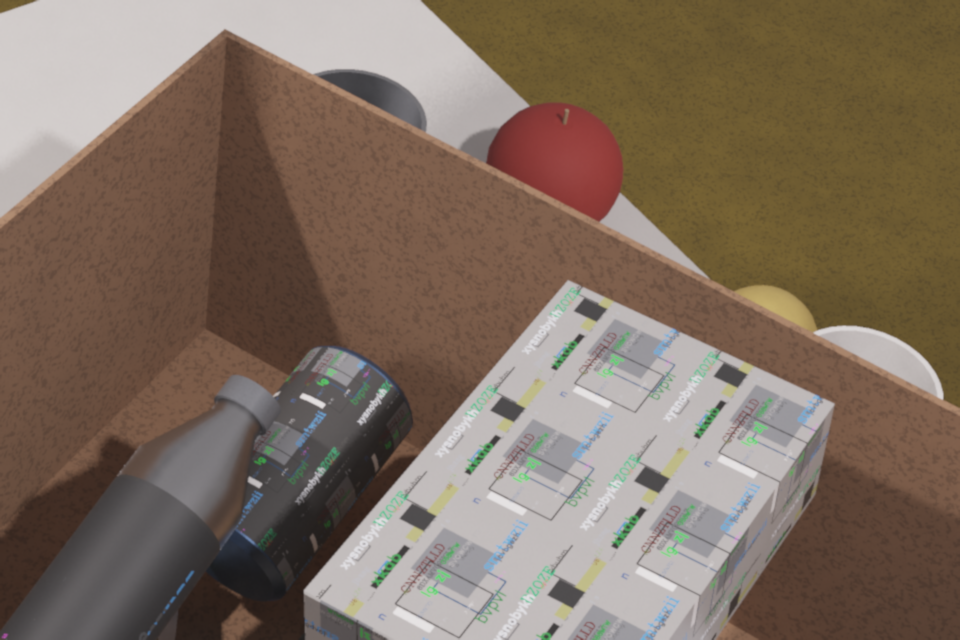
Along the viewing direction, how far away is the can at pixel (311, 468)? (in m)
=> ~1.17 metres
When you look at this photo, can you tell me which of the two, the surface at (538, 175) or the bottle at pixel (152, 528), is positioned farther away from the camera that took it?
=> the surface at (538, 175)
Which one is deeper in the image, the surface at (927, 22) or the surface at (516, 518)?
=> the surface at (927, 22)
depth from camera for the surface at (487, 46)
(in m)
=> ~2.92 metres
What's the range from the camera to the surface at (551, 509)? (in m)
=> ~1.01 metres
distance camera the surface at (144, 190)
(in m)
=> ~1.20 metres
